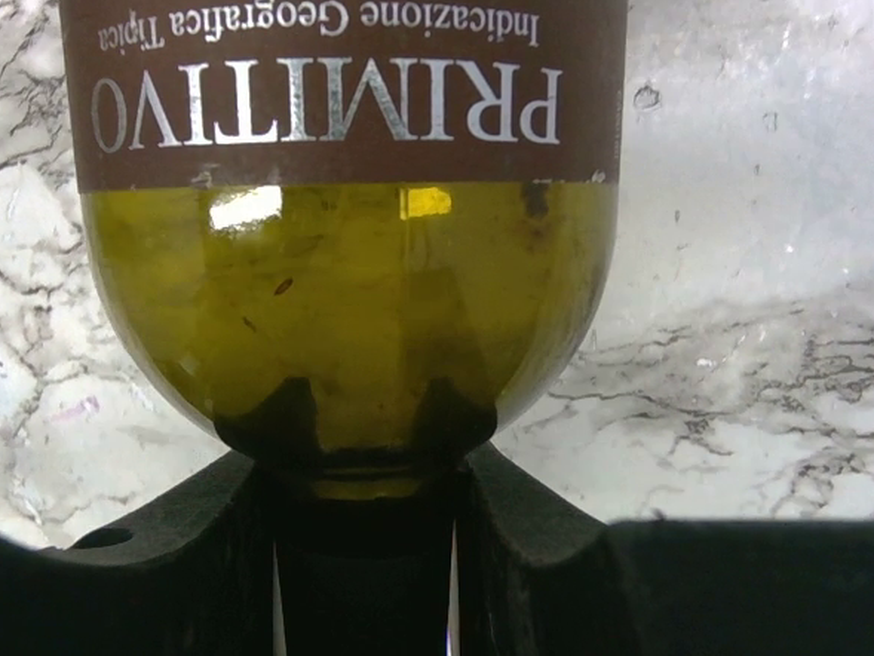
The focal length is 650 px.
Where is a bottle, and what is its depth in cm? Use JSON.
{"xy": [345, 128], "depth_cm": 7.0}
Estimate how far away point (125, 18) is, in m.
0.074
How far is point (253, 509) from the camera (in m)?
0.093
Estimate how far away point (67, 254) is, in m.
0.206
